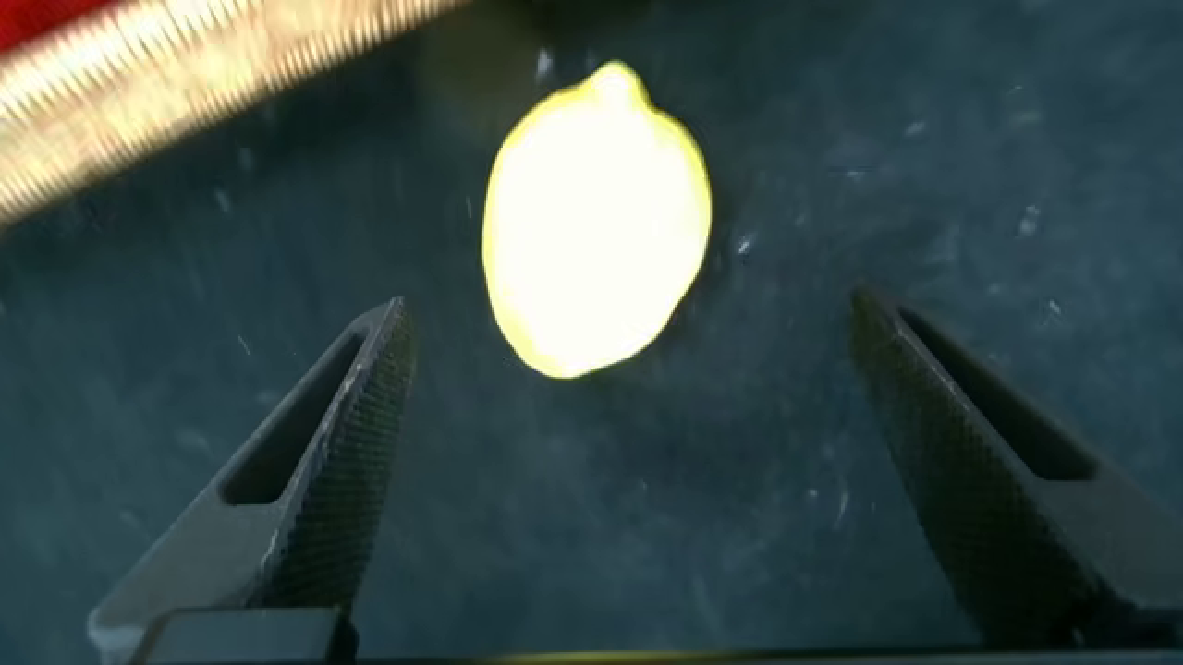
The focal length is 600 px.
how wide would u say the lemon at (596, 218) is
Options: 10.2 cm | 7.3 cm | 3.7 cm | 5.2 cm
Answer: 7.3 cm
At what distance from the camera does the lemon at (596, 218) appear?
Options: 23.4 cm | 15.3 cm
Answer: 15.3 cm
